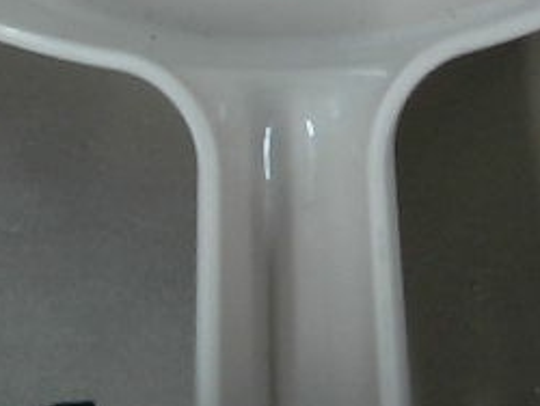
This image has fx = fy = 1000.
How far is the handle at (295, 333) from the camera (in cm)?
15.1
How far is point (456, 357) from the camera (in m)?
0.210
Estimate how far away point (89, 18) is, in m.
0.213
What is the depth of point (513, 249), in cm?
21.2
